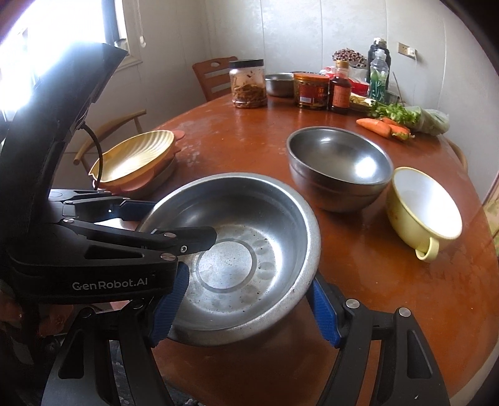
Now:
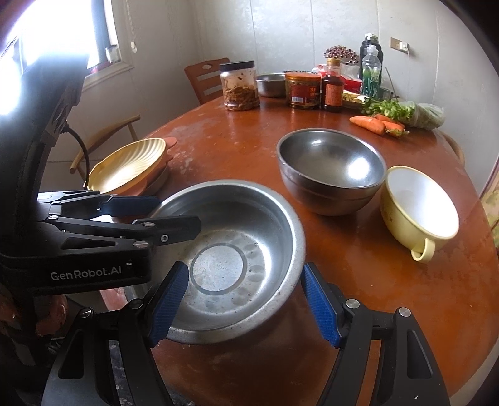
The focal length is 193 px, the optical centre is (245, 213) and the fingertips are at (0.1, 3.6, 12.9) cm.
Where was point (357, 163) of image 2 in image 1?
[364, 162]
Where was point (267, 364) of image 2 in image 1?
[272, 365]
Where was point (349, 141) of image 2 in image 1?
[357, 140]
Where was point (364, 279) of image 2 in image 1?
[368, 275]
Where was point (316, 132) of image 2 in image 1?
[325, 131]
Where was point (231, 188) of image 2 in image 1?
[241, 181]
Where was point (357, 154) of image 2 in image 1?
[364, 153]
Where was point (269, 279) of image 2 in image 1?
[280, 276]
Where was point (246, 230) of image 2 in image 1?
[255, 225]
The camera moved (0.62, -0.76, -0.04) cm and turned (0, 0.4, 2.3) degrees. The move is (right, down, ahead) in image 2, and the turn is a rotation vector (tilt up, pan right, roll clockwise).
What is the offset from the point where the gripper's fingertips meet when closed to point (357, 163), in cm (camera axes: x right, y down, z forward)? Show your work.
Same point in image 1: (364, 162)
Lens distortion: too large to triangulate
Estimated depth ~ 18.9 cm
Right of the camera ~ 12.8 cm
Down from the camera ~ -5.7 cm
Offset = (right, down, depth) - fingertips = (12.8, -5.7, 18.9) - (0.1, 3.6, 12.9) = (12.7, -9.3, 6.0) cm
If I closed now, would that point be between the fingertips? no
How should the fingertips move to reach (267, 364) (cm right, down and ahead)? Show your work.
Same point in image 1: (272, 365)
Lens distortion: significant, but it mostly cancels in the depth
Corrected for the turn = (272, 365) rotated by (0, -0.4, -2.3) degrees = (277, 364)
Parallax in x = 277 - 267 = 10 px
Pixels from centre = 277 - 245 = 32 px
Depth = (focal length * move right - pixels from centre * move ahead) / parallax = (193 * 0.62 - 32 * (-0.04)) / 10 = (119.66 - (-1.28)) / 10 = 120.94 / 10 = 12.1 cm
Right of the camera ~ 1.7 cm
Down from the camera ~ 12.3 cm
Offset = (right, down, depth) - fingertips = (1.7, 12.3, 12.1) - (0.1, 3.6, 12.9) = (1.6, 8.7, -0.8) cm
If I closed now, would that point be between the fingertips? no
